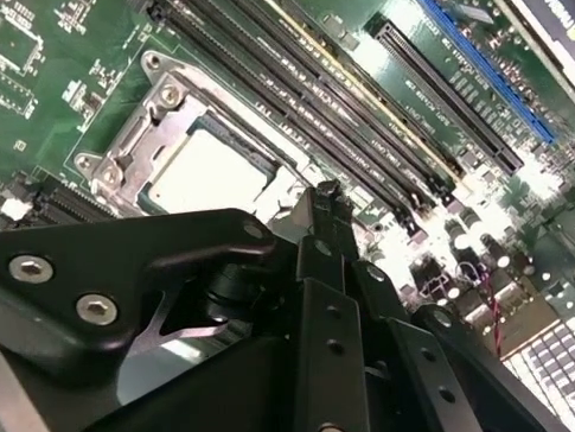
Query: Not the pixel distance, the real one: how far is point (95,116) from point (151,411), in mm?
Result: ~165 mm
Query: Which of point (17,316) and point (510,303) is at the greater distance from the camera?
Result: Point (510,303)
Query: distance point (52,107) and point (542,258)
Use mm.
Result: ~242 mm
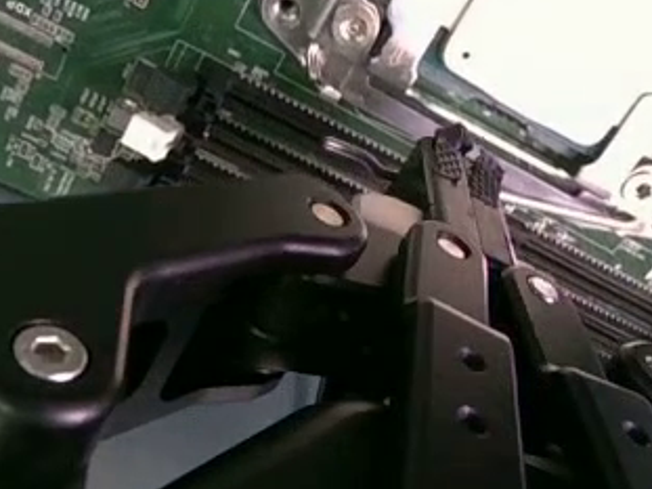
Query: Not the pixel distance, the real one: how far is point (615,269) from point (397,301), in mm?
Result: ~98 mm
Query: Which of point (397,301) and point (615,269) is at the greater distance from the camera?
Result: Point (615,269)
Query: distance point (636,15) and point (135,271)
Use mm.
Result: ~110 mm
